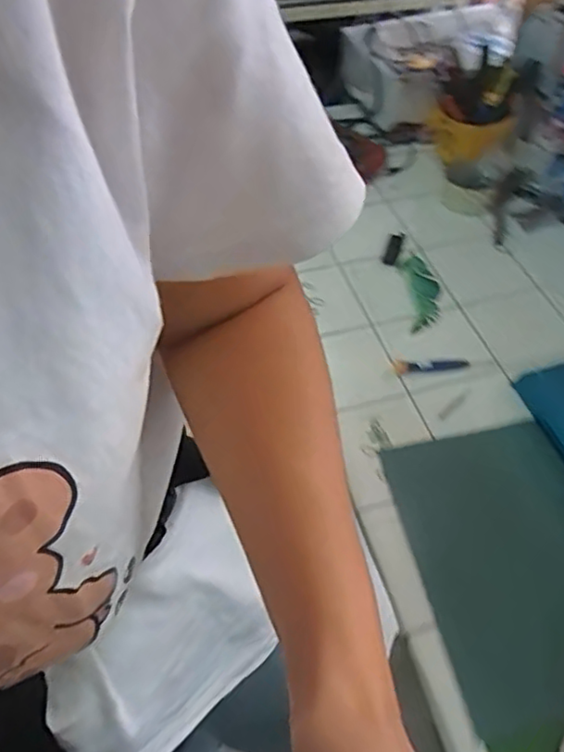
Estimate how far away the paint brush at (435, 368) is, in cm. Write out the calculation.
Edge pixels: (393, 368), (469, 366)
Actual size parallel to the image plane ≈ 8.8 cm
Size in the image = √((469 - 393)² + (368 - 366)²) = 76 px
Focal length ≈ 630 px
Distance = focal length × actual size / size in the image = 630 × 8.8 / 76 = 72.9 cm
